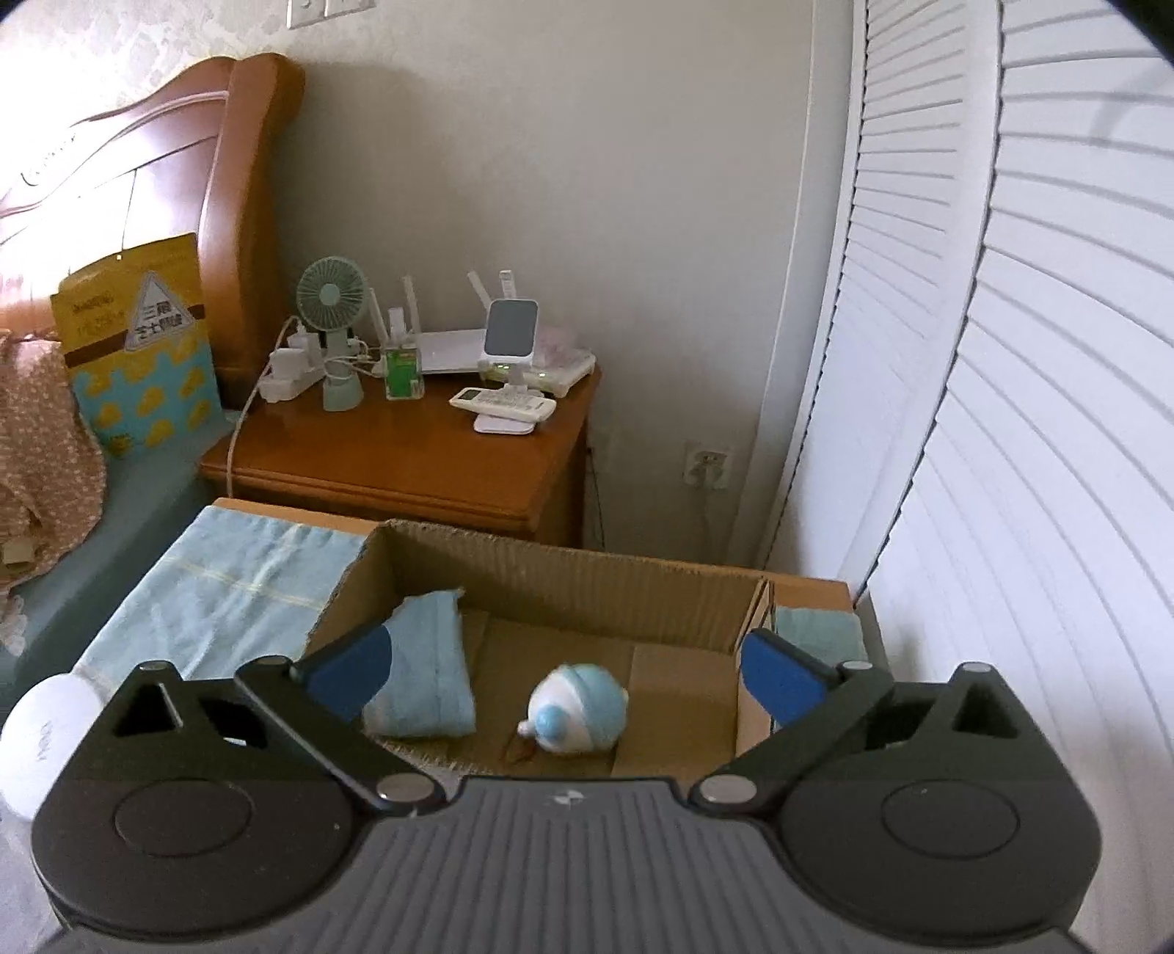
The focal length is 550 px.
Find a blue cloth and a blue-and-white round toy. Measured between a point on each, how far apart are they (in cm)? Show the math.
Blue cloth: at (425, 700), depth ≈ 26.0 cm
Blue-and-white round toy: at (577, 710), depth ≈ 24.5 cm
Offset across the image ≈ 7.6 cm
Depth offset = 26.0 - 24.5 = 1.5 cm
Total distance = √(offset across the image² + depth offset²) = √(7.6² + 1.5²) = 7.7 cm
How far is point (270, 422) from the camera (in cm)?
69.2
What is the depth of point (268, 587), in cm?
36.5
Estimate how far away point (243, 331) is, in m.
0.707
